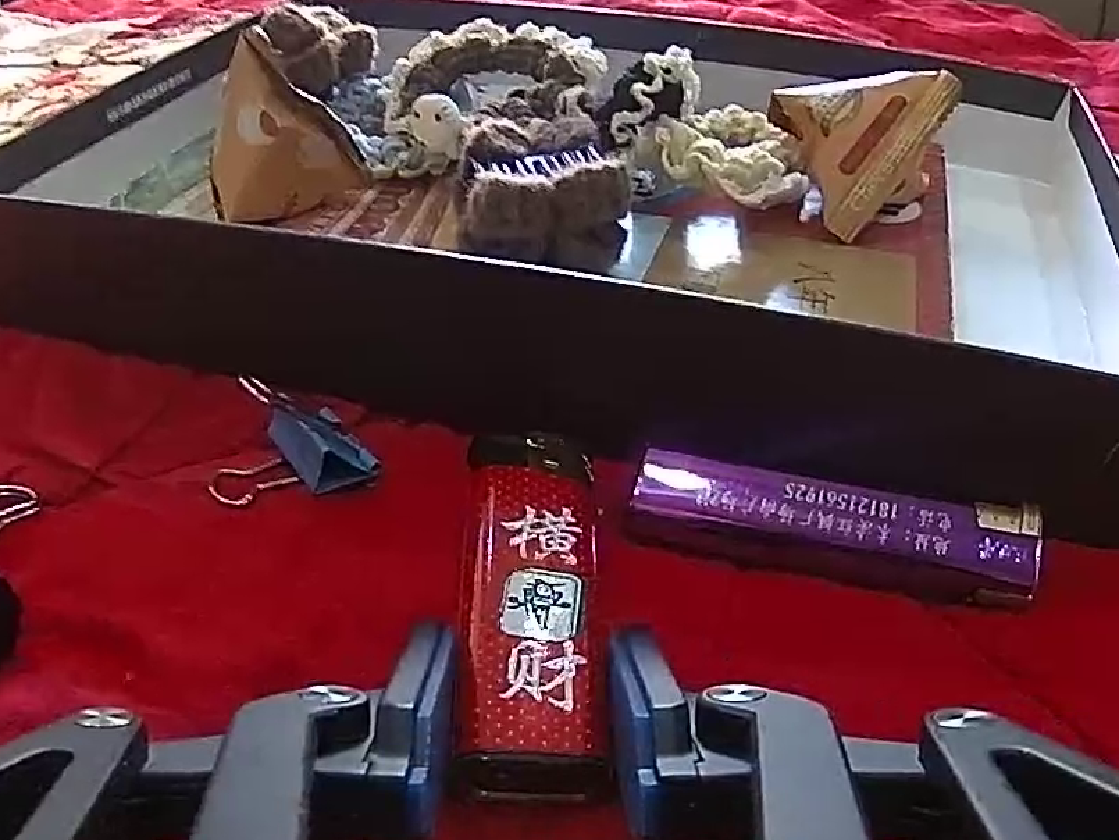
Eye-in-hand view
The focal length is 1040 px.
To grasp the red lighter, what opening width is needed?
~1.8 cm
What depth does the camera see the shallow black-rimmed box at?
~17.5 cm
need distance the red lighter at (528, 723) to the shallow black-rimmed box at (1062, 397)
~11.7 cm
